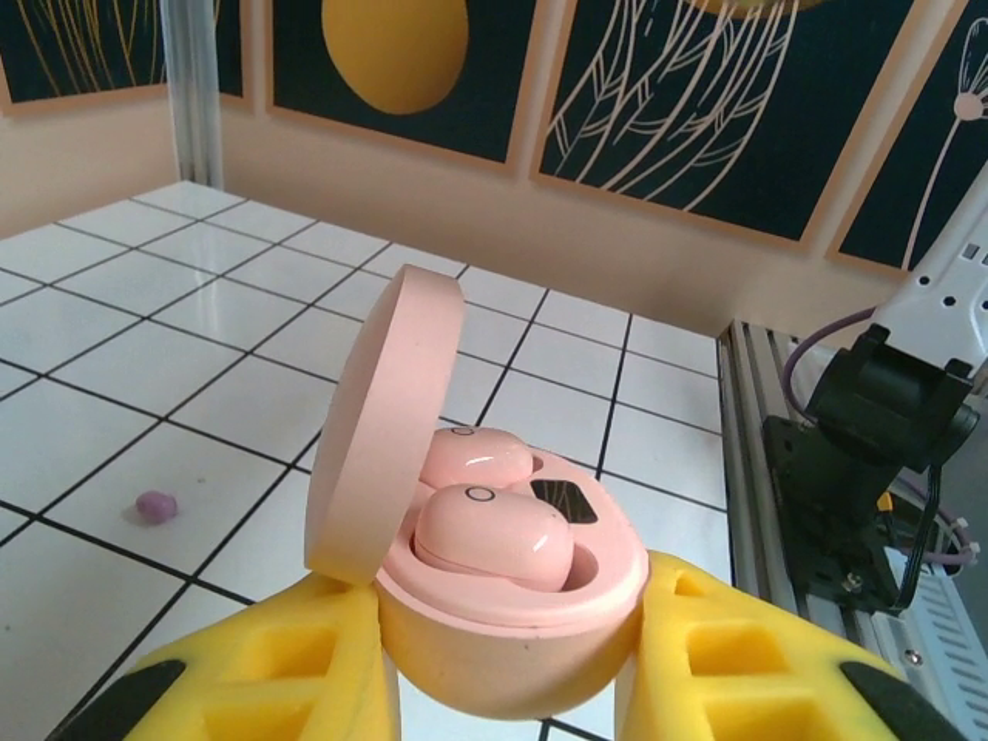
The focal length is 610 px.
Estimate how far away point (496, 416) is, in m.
0.496
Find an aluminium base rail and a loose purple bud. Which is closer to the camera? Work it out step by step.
Aluminium base rail: at (752, 463), depth ≈ 50.6 cm
Loose purple bud: at (156, 505), depth ≈ 34.7 cm
Depths: 34.7 < 50.6
Answer: loose purple bud
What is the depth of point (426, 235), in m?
0.796
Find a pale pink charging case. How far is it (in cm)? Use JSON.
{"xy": [510, 618], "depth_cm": 7.0}
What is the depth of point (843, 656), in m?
0.064
